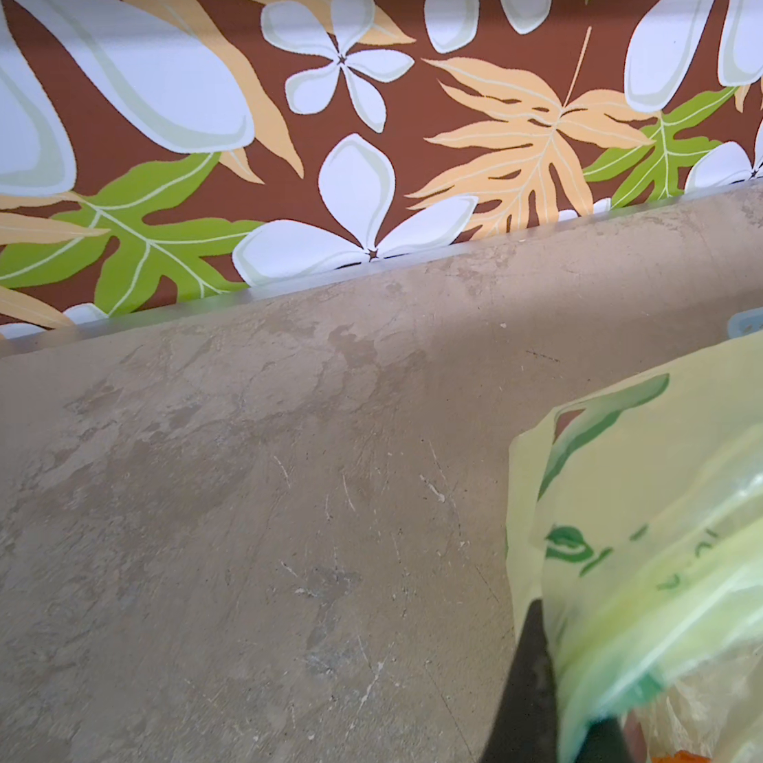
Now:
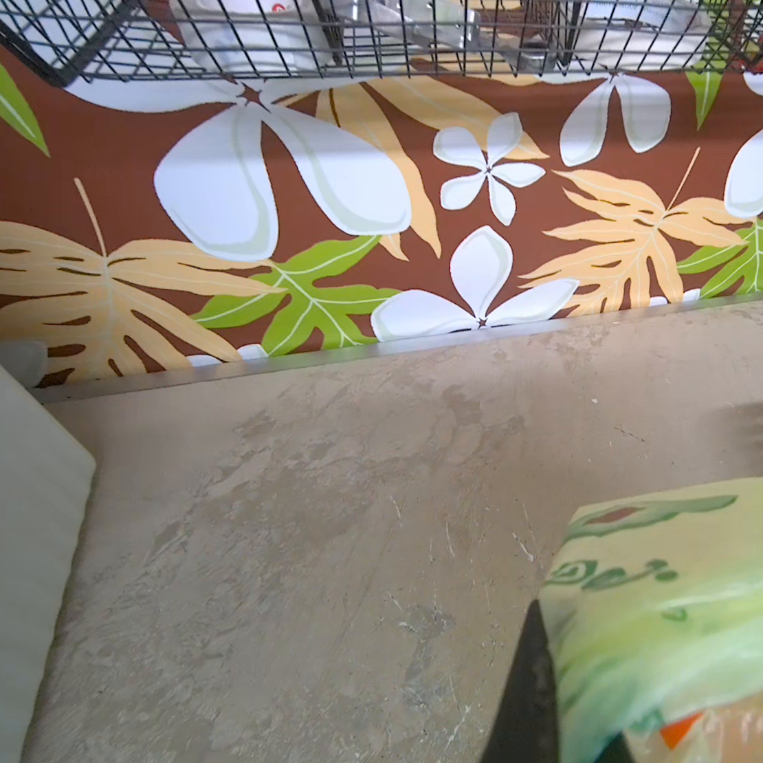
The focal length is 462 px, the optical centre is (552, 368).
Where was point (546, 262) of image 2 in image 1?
[435, 176]
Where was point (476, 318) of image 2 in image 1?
[364, 250]
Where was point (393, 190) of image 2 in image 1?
[221, 90]
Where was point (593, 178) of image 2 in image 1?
[473, 68]
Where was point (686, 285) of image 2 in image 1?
[595, 195]
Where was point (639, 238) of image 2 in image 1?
[537, 141]
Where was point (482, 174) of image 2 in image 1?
[334, 65]
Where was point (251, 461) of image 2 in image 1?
[94, 440]
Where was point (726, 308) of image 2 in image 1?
[637, 216]
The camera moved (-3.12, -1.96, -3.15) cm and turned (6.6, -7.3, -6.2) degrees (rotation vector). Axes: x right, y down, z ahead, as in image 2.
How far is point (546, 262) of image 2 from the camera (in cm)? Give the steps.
Same point in image 1: (435, 176)
Lens distortion: small, but non-square pixels can throw off triangulation
Depth ≈ 49.6 cm
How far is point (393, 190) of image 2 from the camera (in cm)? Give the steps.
Same point in image 1: (221, 90)
Lens distortion: small, but non-square pixels can throw off triangulation
Depth ≈ 39.9 cm
